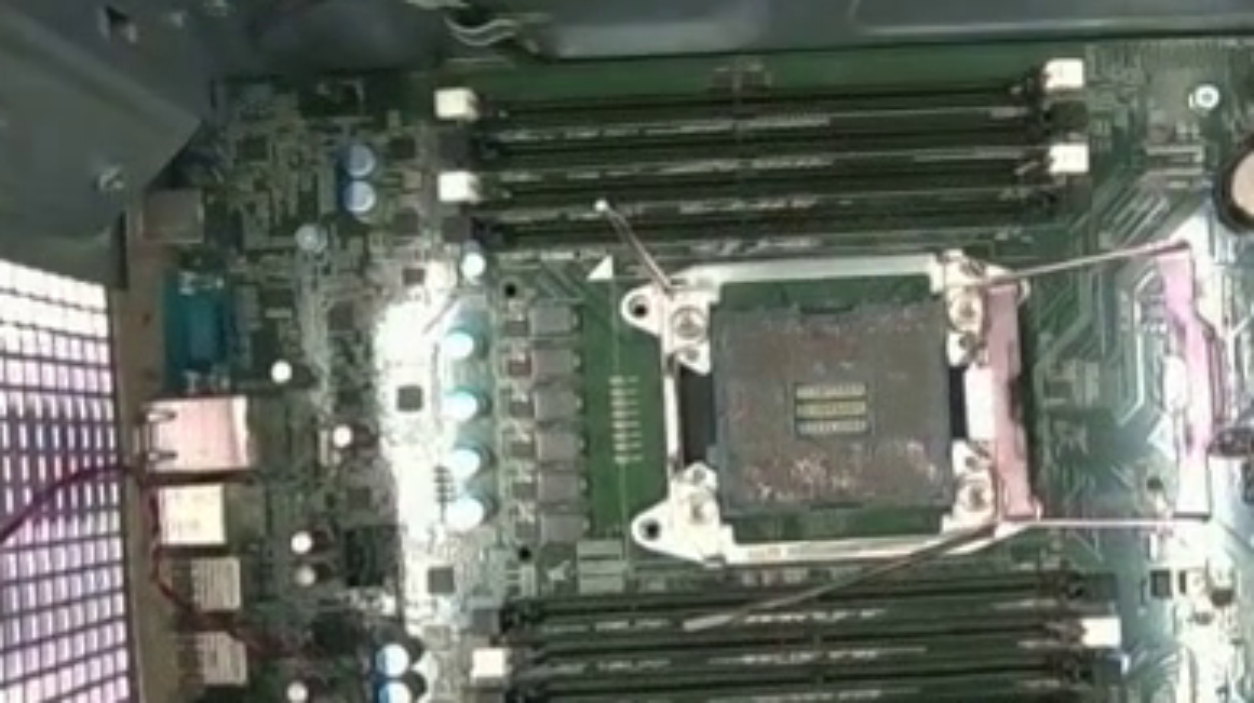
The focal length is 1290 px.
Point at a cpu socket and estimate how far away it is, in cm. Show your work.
Location: (840, 390)
Opposite edges: (667, 417), (1016, 401)
Span in the image = √((1016 − 667)² + (417 − 401)²) = 349 px
Physical span ≈ 8.7 cm
Depth = focal length × physical span / span in the image = 1290 × 8.7 / 349 = 32.2 cm
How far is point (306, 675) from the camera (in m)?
0.325
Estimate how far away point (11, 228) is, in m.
0.248
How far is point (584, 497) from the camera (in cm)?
32.4
